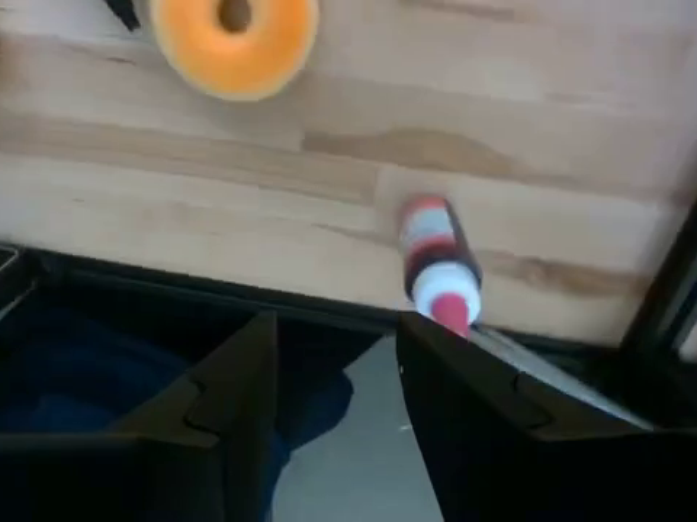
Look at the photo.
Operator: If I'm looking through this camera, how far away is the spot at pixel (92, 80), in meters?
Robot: Around 0.260 meters.
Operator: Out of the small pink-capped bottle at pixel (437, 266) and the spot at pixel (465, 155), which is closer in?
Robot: The small pink-capped bottle at pixel (437, 266) is closer.
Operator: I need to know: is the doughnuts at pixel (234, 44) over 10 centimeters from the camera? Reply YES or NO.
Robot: YES
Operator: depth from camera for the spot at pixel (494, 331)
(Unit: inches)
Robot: About 12.9 inches from the camera.
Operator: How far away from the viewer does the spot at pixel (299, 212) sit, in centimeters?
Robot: I'd say 29.8 centimeters.
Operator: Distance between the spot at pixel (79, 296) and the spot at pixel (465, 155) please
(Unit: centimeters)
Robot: I'd say 27.9 centimeters.
